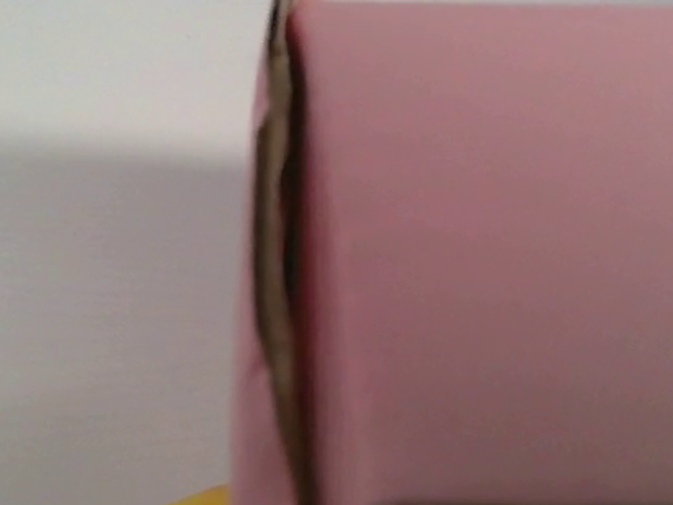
How far back from the lens is the spot at (146, 26)? Spell it out. Answer: twenty-nine centimetres
In three-dimensional space, how far apart are the spot at (162, 232) and the spot at (146, 26)? Spell it out. Answer: eleven centimetres
Work out which of the spot at (175, 149) and the spot at (90, 383) is closer to the camera. Answer: the spot at (90, 383)
Estimate the camera's range to the spot at (162, 232). Spell it out. Answer: twenty-four centimetres
Could you work out the distance between the spot at (175, 149) and the spot at (106, 257)? Spell it out. Answer: six centimetres
Measured from the camera, is the spot at (224, 198) farther than the spot at (142, 358)? Answer yes or no. Answer: yes
